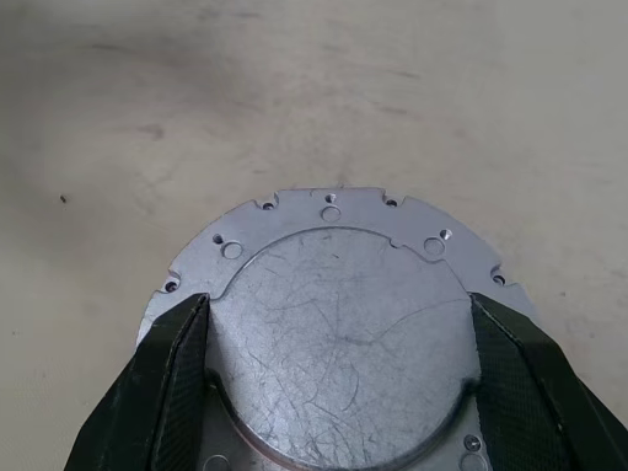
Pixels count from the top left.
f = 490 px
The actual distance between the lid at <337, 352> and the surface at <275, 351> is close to 0.5 inches.
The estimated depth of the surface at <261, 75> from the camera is 8.1 inches.
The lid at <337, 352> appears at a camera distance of 3.8 inches.
